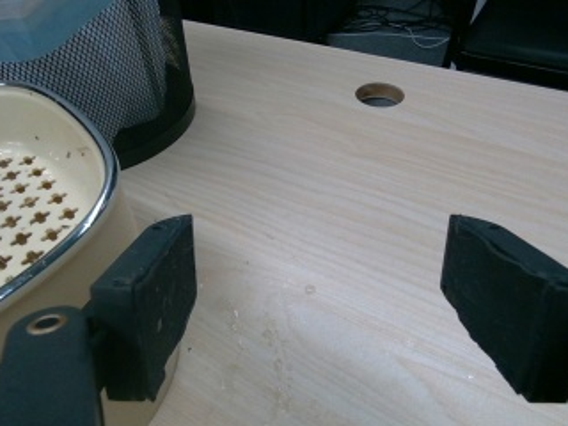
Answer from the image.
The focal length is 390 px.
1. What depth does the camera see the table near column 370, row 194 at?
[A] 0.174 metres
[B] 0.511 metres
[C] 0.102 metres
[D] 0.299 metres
D
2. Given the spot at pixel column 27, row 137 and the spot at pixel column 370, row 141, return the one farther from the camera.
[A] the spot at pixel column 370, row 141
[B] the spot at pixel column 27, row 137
A
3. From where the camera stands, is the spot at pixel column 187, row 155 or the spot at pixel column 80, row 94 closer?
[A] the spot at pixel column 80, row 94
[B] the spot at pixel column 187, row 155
A
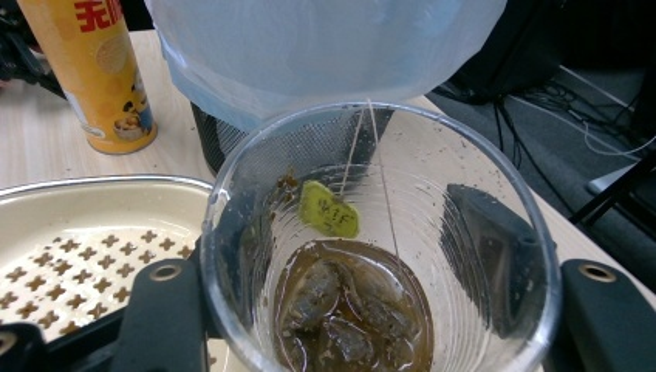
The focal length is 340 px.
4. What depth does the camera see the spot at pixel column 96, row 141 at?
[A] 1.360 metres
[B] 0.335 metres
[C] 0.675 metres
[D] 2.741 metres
B
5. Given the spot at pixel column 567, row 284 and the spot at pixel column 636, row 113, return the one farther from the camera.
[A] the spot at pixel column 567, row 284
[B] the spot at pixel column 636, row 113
B
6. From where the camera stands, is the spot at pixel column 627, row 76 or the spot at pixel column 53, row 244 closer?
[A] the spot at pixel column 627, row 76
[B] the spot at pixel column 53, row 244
B
